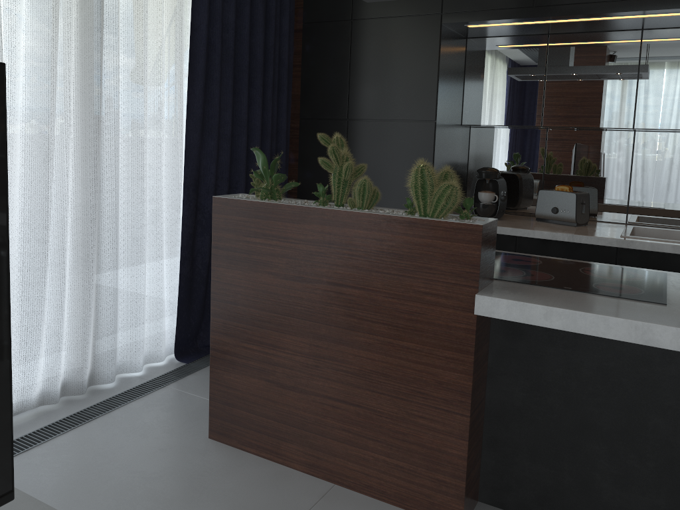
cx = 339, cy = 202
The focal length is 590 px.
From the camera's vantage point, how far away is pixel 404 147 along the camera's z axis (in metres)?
3.46

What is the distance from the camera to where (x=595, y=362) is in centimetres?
177

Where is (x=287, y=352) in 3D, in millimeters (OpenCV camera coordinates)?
(-189, 537, 2104)

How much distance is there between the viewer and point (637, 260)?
2904mm

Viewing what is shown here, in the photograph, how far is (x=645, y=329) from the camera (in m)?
1.51

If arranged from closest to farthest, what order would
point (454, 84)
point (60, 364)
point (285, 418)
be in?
point (285, 418) < point (60, 364) < point (454, 84)

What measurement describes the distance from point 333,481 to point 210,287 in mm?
1519

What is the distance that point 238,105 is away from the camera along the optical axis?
335 centimetres

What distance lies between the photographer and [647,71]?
3241 millimetres

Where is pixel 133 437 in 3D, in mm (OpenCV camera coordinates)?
(-812, 924, 2303)

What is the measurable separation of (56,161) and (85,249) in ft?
1.33

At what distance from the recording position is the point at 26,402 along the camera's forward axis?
7.92 ft

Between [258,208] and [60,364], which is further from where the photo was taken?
[60,364]

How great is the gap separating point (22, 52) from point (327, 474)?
6.49 ft

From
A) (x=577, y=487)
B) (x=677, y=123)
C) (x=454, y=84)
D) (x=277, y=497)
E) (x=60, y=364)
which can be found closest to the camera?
(x=577, y=487)

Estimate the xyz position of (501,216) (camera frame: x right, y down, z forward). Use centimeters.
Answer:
(95, 8, 346)

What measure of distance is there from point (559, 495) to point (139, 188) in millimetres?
2148

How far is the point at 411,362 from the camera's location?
1.87 metres

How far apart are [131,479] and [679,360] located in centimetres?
179

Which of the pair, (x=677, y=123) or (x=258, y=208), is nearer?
(x=258, y=208)

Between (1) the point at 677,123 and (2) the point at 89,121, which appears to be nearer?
(2) the point at 89,121

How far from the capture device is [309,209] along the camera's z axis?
2013 mm

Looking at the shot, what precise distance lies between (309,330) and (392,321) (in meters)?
0.33
